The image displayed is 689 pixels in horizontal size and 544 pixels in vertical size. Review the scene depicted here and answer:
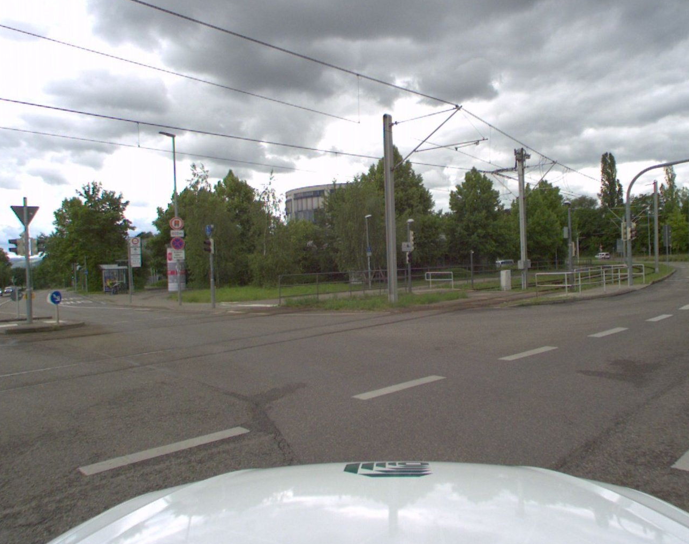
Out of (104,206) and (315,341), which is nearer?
(315,341)

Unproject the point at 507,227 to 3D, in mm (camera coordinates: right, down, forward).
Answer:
(16453, -4403, 50924)

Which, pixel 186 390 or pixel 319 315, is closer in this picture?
pixel 186 390

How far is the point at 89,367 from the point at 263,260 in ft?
87.3

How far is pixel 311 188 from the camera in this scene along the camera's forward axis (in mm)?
69124

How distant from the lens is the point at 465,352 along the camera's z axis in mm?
8932

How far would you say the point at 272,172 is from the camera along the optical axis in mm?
36146

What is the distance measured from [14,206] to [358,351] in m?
14.8

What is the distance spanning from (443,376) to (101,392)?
463 cm

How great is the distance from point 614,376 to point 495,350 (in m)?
2.36

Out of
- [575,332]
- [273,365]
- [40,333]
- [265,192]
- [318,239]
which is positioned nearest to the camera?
[273,365]

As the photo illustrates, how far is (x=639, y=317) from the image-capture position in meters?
12.4

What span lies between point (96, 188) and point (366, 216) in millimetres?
33356

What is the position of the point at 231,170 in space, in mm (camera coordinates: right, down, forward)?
(-11898, -10730, 56191)

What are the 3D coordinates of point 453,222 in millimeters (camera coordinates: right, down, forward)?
(11267, -4962, 52225)

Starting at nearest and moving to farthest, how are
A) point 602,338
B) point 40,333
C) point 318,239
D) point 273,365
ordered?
point 273,365, point 602,338, point 40,333, point 318,239

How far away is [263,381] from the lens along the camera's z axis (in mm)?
7430

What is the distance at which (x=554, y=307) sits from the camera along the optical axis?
1636 cm

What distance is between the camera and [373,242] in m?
37.1

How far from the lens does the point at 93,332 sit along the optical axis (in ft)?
50.9

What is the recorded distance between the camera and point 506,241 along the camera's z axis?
5194cm

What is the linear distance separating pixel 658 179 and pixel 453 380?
38.6 metres

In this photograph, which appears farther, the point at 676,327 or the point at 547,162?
the point at 547,162
